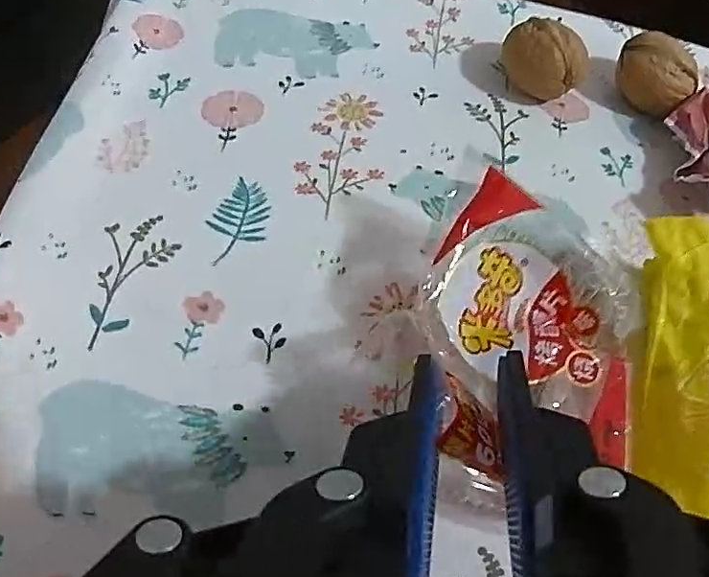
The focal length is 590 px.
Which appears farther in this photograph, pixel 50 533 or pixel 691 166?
pixel 691 166

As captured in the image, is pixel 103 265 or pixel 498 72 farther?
pixel 498 72

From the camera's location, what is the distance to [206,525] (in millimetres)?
129

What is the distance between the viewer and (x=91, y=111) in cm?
19.1

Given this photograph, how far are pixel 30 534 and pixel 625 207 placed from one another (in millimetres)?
214

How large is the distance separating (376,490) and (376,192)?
0.123 meters

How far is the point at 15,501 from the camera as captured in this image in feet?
0.402

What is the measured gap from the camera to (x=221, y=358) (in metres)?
0.154

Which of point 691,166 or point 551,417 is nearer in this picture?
point 551,417

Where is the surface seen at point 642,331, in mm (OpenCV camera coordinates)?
(76, 13, 144)

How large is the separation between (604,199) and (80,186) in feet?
0.593

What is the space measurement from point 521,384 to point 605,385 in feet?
0.141

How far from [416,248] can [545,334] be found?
0.173 ft

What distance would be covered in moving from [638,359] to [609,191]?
8.3cm

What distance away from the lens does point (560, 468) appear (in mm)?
84

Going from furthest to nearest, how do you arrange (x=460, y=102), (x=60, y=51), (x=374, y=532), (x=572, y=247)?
(x=60, y=51), (x=460, y=102), (x=572, y=247), (x=374, y=532)

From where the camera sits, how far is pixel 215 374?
0.496 ft

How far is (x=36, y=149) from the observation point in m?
0.177

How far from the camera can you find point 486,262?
0.471ft

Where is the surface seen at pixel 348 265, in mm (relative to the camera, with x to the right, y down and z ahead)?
(-2, -7, 173)

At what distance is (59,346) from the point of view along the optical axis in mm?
147

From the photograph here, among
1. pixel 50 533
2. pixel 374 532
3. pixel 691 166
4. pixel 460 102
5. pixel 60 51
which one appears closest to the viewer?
pixel 374 532

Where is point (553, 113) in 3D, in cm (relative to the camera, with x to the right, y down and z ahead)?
(7.9, -7.0, 22.0)
